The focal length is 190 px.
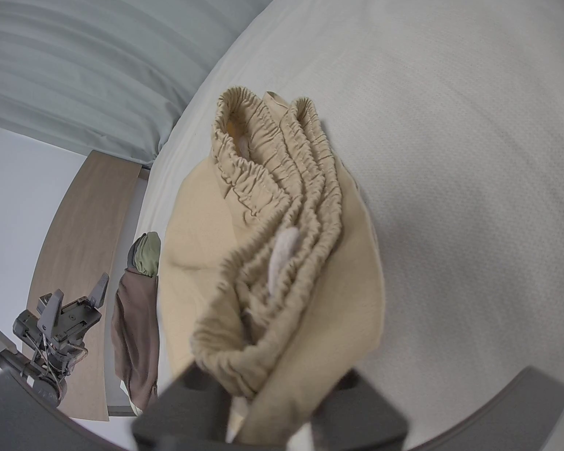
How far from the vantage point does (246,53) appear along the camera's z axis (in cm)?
38.3

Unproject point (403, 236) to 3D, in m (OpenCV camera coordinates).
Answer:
(0.059, 0.006, 0.084)

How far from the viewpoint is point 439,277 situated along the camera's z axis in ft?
0.223

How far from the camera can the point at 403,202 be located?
0.087 m

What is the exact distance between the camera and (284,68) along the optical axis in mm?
204

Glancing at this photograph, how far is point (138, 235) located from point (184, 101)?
0.818 meters

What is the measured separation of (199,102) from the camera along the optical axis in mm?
586

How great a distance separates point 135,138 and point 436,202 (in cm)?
147.0

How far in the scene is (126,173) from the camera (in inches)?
39.27

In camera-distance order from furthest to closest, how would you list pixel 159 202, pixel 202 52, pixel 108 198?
pixel 108 198, pixel 202 52, pixel 159 202

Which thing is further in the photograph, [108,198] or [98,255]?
[108,198]

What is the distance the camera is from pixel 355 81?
0.119 m

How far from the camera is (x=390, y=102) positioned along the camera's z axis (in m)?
0.098

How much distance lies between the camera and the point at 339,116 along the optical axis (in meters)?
0.124

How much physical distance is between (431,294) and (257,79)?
343 mm

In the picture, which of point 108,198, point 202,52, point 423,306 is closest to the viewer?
point 423,306

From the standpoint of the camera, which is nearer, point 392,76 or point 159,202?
point 392,76

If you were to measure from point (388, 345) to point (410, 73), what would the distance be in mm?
158

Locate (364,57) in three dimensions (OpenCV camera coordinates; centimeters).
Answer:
(7.0, -13.4, 11.6)

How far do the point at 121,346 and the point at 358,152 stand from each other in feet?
1.823

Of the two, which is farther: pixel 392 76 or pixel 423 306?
pixel 392 76

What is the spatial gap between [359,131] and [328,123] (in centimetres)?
2.9

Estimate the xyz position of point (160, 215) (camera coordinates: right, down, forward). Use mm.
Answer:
(-340, -28, 470)
